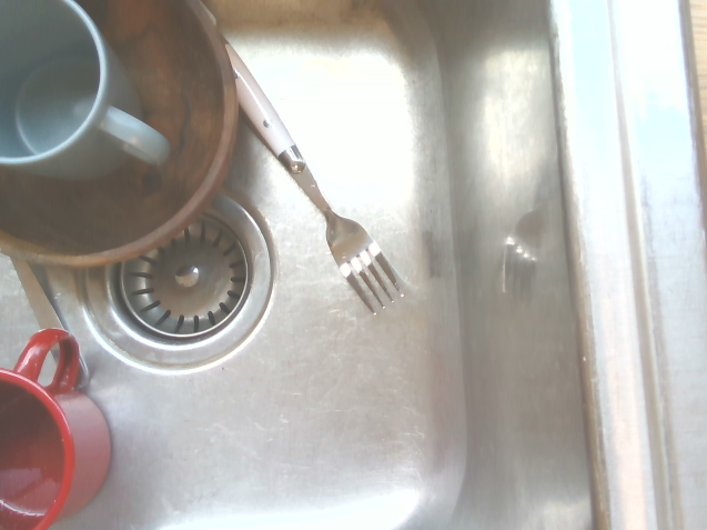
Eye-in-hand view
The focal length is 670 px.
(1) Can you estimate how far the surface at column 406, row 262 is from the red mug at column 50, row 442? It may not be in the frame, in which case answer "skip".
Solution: 9.3 inches
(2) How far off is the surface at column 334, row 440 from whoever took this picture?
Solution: 15.9 inches
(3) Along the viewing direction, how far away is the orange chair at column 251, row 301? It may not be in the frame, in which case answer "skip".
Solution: skip
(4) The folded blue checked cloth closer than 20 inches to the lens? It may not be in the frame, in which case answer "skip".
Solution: skip
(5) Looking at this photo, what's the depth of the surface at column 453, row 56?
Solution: 15.1 inches
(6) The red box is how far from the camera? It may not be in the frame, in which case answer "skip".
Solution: skip
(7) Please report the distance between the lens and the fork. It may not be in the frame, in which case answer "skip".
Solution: 16.2 inches
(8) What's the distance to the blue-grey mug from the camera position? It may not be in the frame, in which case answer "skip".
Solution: 15.6 inches
